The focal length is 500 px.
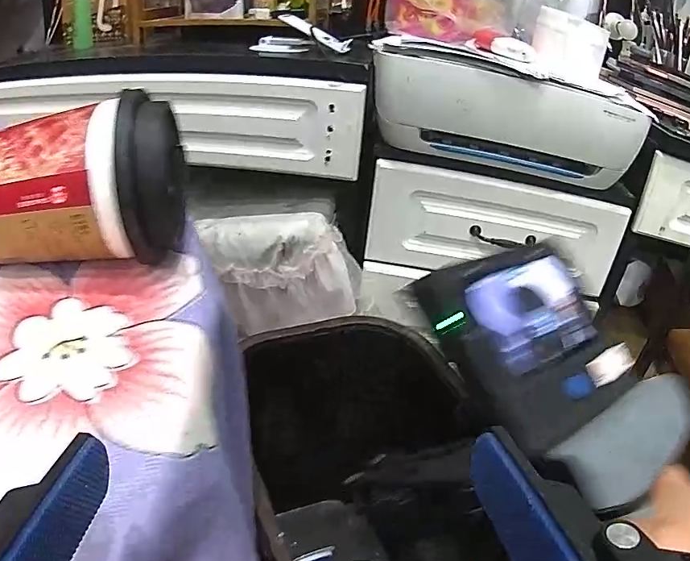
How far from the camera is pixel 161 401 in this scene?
168 millimetres

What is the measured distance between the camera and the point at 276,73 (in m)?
0.67

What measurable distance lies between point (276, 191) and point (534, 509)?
810mm

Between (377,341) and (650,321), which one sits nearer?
(377,341)

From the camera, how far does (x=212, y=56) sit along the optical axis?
66.4cm

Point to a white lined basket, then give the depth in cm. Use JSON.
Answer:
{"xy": [281, 260], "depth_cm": 77.9}

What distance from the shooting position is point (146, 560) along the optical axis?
0.12 m

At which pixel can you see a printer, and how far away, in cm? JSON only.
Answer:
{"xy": [510, 123], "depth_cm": 62.7}

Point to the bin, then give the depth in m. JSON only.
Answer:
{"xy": [281, 556], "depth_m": 0.275}

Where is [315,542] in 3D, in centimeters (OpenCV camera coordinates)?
(-3.1, 33.1, 56.5)

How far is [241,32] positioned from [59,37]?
1.644 ft

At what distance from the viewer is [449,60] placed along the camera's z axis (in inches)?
23.44

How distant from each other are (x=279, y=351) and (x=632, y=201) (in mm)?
624

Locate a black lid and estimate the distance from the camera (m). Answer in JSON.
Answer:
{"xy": [154, 180], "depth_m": 0.204}

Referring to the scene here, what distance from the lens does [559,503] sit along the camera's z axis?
83 millimetres

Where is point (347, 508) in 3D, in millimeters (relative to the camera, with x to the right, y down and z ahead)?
(9, 303, 612)

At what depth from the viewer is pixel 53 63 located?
0.68m

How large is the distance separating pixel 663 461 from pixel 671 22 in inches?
43.67

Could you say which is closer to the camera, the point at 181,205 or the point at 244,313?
the point at 181,205

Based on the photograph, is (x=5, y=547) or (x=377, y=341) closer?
(x=5, y=547)

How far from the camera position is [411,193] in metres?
0.74
